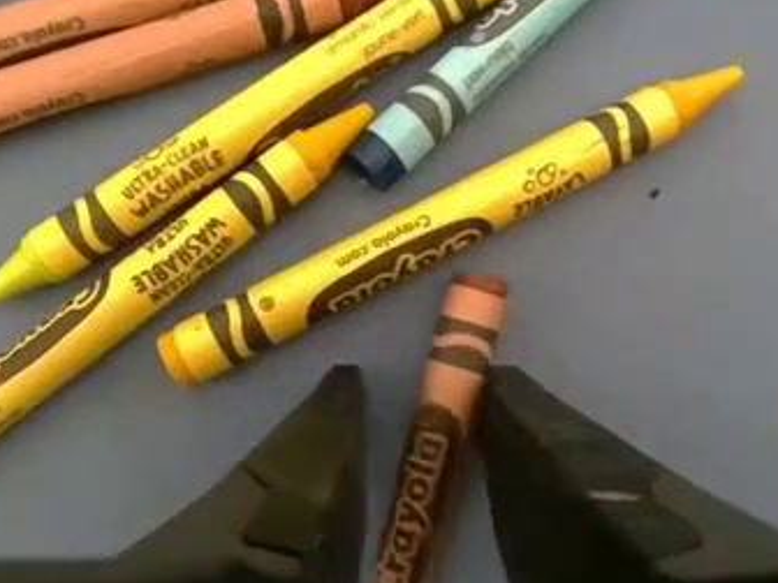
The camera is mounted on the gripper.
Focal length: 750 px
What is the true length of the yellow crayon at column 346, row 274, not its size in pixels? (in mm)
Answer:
93 mm
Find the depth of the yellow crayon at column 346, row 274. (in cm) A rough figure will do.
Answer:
10 cm
